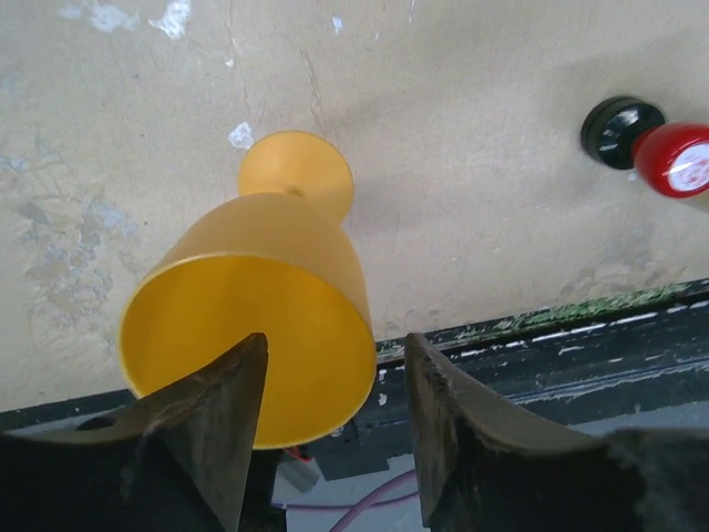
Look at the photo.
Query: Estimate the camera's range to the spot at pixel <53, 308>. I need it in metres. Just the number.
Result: 0.328
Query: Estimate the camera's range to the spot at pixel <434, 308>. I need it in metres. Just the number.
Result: 0.335
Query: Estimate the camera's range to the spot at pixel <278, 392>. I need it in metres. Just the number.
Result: 0.178
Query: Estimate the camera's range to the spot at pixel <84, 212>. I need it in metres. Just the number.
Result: 0.287
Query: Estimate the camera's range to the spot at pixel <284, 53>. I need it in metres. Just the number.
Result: 0.241
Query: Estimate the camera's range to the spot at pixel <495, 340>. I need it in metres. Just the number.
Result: 0.354
